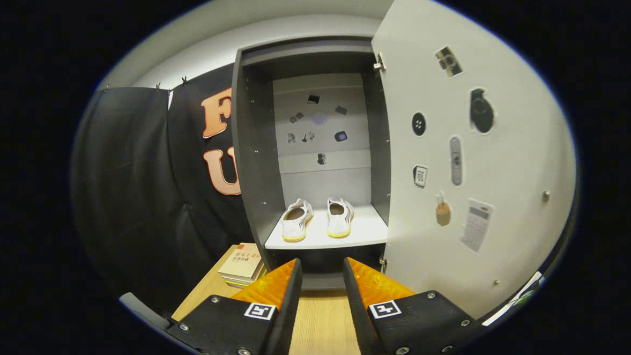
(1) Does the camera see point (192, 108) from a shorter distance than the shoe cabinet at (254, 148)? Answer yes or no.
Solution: no
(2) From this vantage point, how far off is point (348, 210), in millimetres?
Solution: 505 mm
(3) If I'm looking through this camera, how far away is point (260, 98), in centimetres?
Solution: 47.3 cm
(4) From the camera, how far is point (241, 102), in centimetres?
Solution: 35.5 cm
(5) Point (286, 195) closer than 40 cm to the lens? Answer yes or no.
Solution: no
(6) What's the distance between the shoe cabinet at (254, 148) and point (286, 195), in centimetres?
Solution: 29.9 cm
